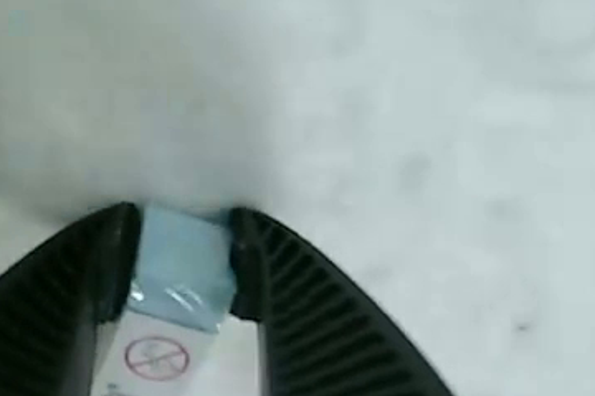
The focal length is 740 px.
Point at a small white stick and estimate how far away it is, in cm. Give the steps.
Pixel: (157, 348)
Edge pixels: (109, 340), (199, 367)
Apparent size = sqrt((199 - 109)**2 + (367 - 340)**2) = 94 px
Physical size ~ 1.8 cm
Depth = focal length * physical size / apparent size = 740 * 1.8 / 94 = 14.2 cm
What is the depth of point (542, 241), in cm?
15.2
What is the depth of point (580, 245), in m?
0.152
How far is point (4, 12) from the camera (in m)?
0.129
